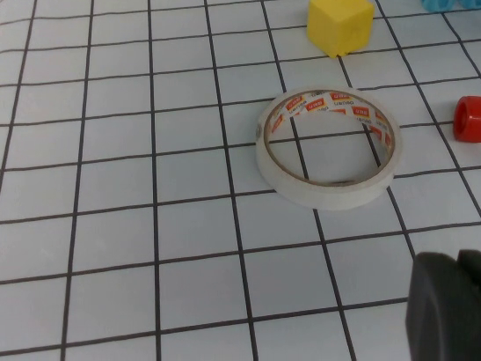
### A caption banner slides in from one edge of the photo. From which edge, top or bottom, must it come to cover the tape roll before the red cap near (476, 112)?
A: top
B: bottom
B

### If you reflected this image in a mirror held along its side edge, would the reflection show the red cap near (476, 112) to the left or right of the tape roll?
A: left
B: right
A

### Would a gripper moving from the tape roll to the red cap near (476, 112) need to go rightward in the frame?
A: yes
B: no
A

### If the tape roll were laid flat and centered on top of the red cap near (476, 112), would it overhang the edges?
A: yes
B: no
A

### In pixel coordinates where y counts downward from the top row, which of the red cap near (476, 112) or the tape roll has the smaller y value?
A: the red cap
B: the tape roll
A

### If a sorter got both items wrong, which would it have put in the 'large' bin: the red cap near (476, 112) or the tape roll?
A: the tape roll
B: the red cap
B

